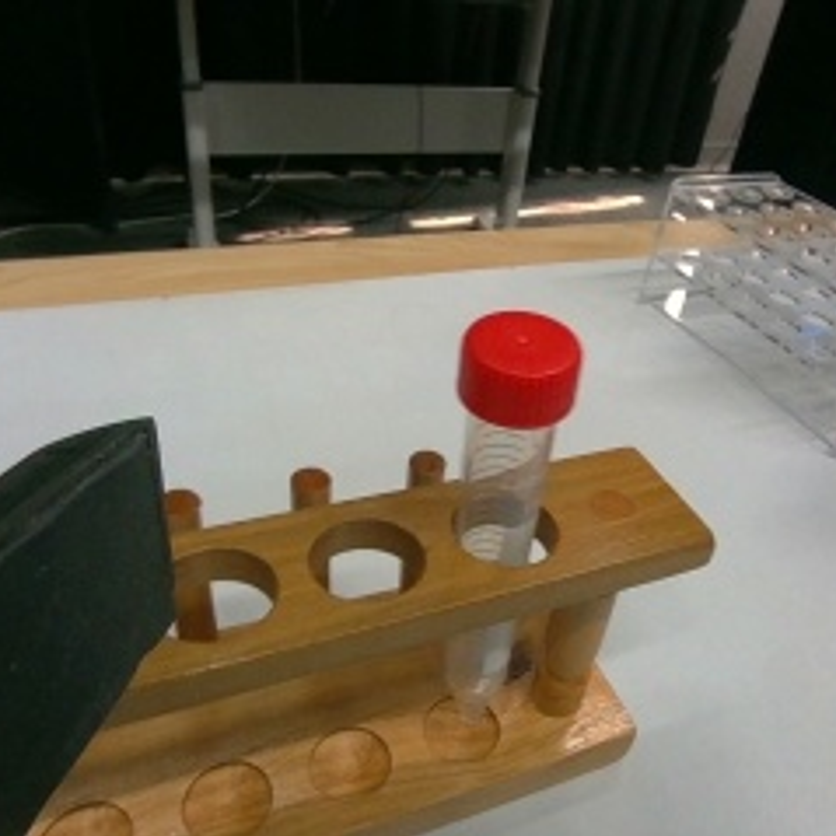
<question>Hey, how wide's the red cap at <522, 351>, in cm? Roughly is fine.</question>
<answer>2cm</answer>
